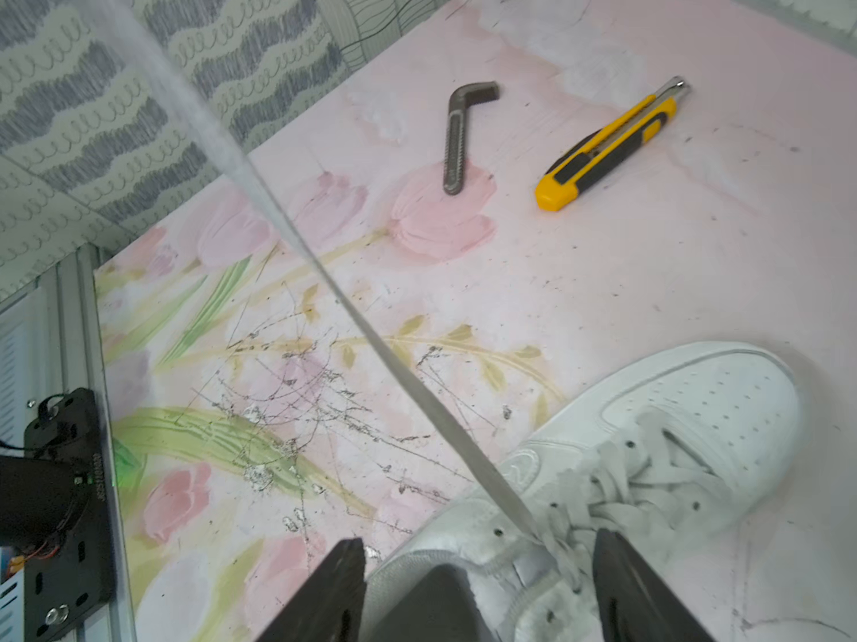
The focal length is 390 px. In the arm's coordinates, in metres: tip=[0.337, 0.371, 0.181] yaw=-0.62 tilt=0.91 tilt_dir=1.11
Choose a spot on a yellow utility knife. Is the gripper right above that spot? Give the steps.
Yellow utility knife: at (610, 144)
Going straight down, the gripper lands at: (512, 545)
Gap right in the picture ≈ 0.081 m
Gap up in the picture ≈ 0.277 m
Picture right, in the arm's axes = (cos(yaw), sin(yaw)) = (cos(-0.62), sin(-0.62)) = (0.814, -0.581)
Picture up, in the arm's axes = (-sin(yaw), cos(yaw)) = (0.581, 0.814)
Move = gap right × picture right + gap up × picture up = 0.081 × (0.814, -0.581) + 0.277 × (0.581, 0.814) = (0.227, 0.178) m
New position = tip + move = (0.337, 0.371) + (0.227, 0.178) = (0.564, 0.549) m
Distance to move = √(0.227² + 0.178²) = 0.288 m
Lined up (within 0.02 m)? 0.288 ≥ 0.02, so no
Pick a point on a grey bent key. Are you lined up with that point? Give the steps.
Grey bent key: at (483, 92)
Going straight down, the gripper lands at: (512, 545)
Gap right in the picture ≈ -0.026 m
Gap up in the picture ≈ 0.376 m
Picture right, in the arm's axes = (cos(yaw), sin(yaw)) = (cos(-0.62), sin(-0.62)) = (0.814, -0.581)
Picture up, in the arm's axes = (-sin(yaw), cos(yaw)) = (0.581, 0.814)
Move = gap right × picture right + gap up × picture up = -0.026 × (0.814, -0.581) + 0.376 × (0.581, 0.814) = (0.197, 0.321) m
New position = tip + move = (0.337, 0.371) + (0.197, 0.321) = (0.534, 0.692) m
Distance to move = √(0.197² + 0.321²) = 0.377 m
Lined up (within 0.02 m)? 0.377 ≥ 0.02, so no
